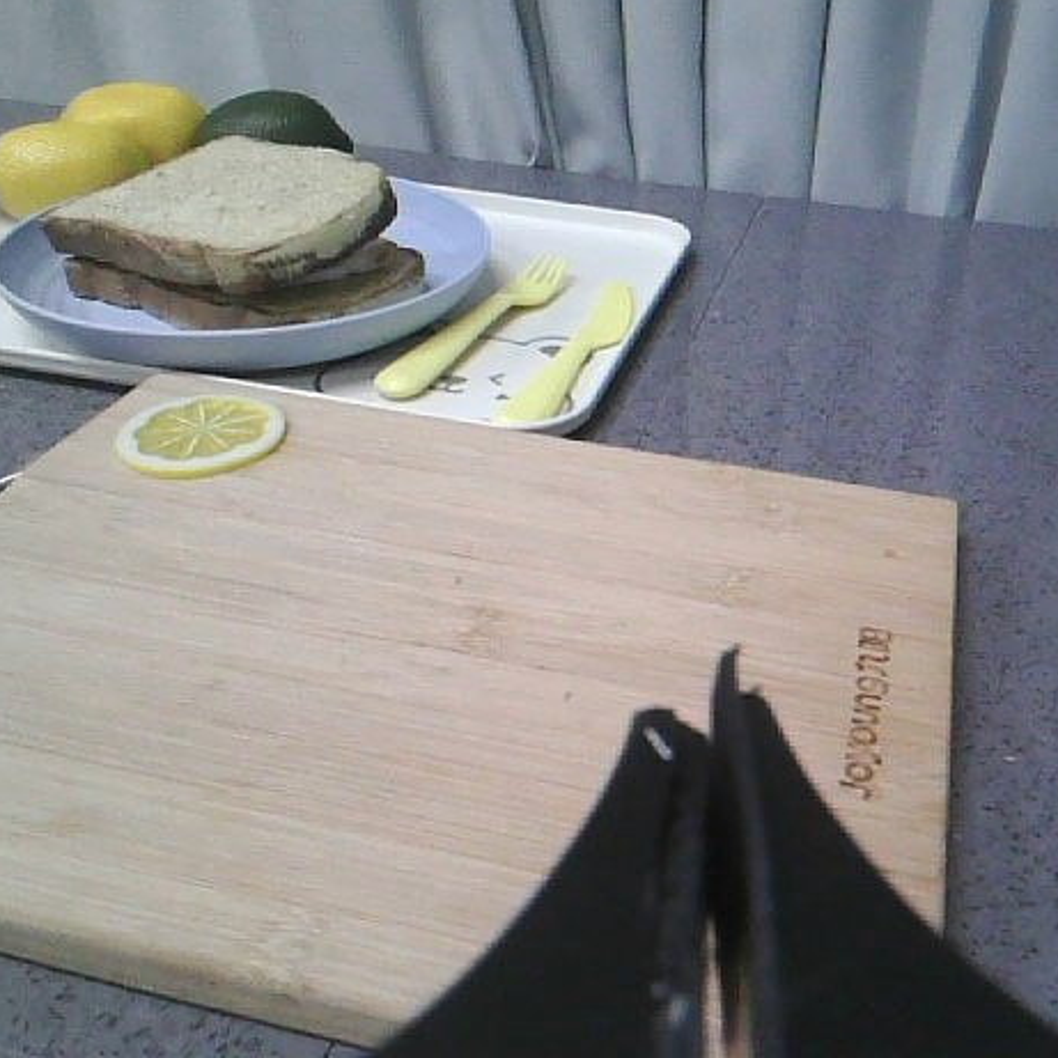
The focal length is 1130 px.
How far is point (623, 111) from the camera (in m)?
0.765
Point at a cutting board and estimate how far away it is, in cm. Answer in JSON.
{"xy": [294, 708], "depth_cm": 31.5}
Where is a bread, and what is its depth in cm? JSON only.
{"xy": [244, 214], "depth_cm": 50.5}
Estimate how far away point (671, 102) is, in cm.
75.0
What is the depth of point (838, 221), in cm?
73.1
